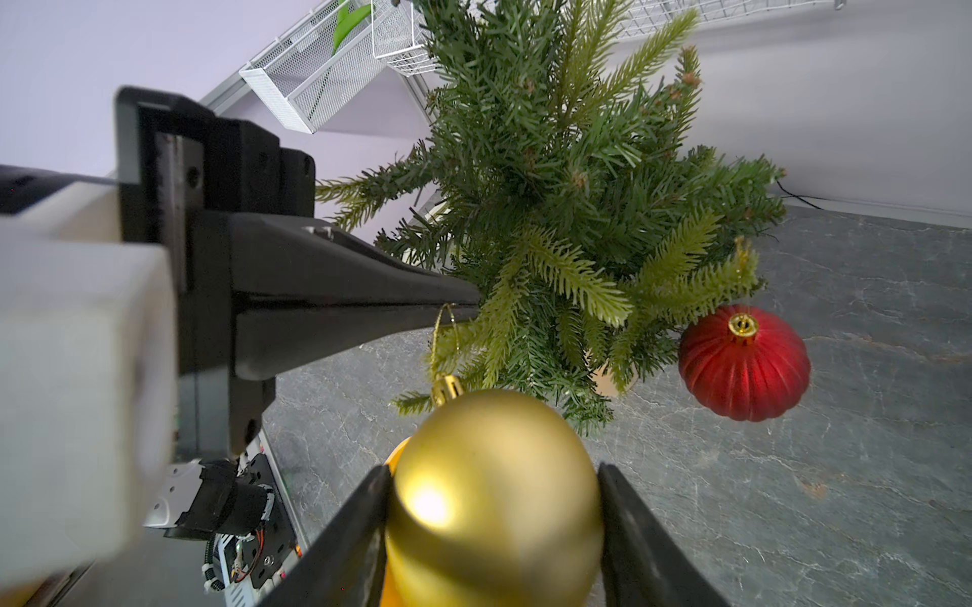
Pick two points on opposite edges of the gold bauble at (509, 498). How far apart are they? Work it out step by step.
True size ~ 4.8 cm
Endpoints: (391, 498), (599, 498)
Apparent size = 599 - 391 = 208 px
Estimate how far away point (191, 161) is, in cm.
9.2
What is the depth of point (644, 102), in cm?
16.4
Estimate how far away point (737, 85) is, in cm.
40.7
